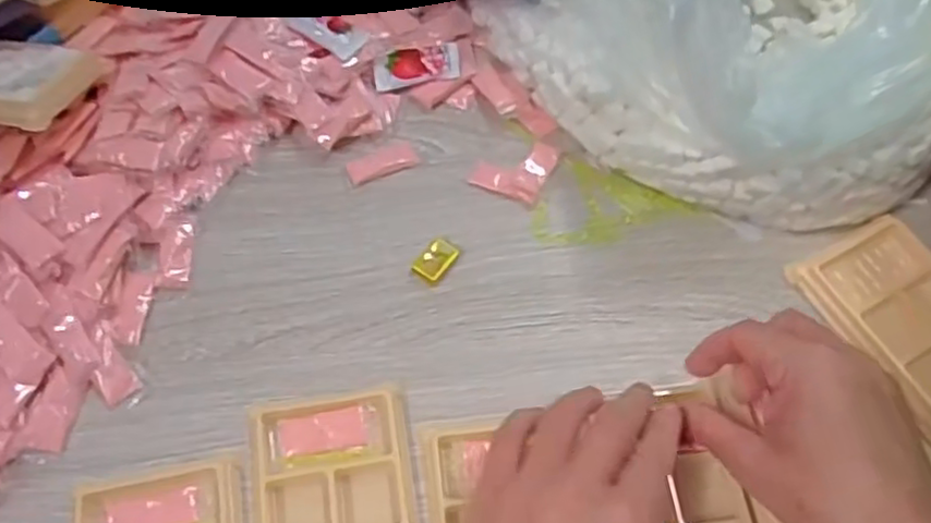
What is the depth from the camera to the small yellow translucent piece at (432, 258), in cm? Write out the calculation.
Edge pixels: (451, 242), (421, 277)
Real span across the view ≈ 2.7 cm
Span in the image = √((451 - 421)² + (277 - 242)²) = 46 px
Focal length ≈ 730 px
Depth = focal length × real span / span in the image = 730 × 2.7 / 46 = 42.8 cm
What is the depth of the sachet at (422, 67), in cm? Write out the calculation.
Edge pixels: (373, 74), (460, 60)
Real span across the view ≈ 5.8 cm
Span in the image = √((460 - 373)² + (74 - 60)²) = 88 px
Depth = focal length × real span / span in the image = 730 × 5.8 / 88 = 48.1 cm
